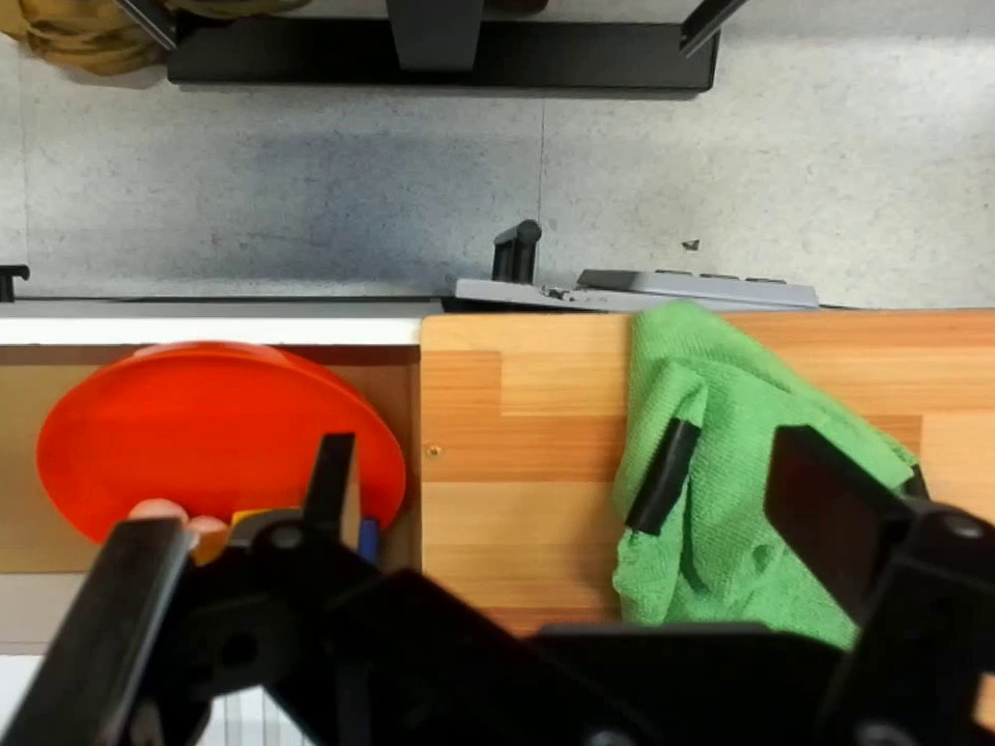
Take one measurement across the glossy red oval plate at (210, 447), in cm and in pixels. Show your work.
Real span: about 17.4 cm
Opposite edges: (36, 449), (388, 428)
Apparent span = sqrt((388 - 36)^2 + (449 - 428)^2) = 353 px
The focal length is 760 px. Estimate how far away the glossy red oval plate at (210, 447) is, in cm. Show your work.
Distance from the camera = focal length * real span / apparent span = 760 * 17.4 / 353 = 37.5 cm
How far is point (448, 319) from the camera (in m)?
0.344
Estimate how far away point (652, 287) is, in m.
0.448
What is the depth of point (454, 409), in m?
0.349
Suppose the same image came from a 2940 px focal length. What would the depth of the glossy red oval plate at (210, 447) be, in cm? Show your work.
Distance from the camera = focal length * real span / apparent span = 2940 * 17.4 / 353 = 144.9 cm
